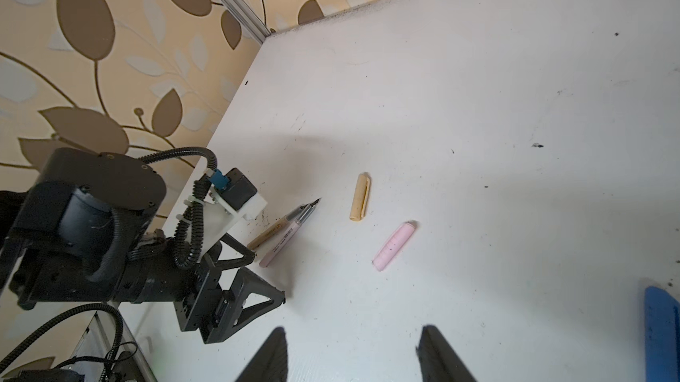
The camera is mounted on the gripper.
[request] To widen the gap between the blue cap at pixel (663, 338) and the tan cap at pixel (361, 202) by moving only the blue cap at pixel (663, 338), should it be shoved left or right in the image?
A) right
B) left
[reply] A
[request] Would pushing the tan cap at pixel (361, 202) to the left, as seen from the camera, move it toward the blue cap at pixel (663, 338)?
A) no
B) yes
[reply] A
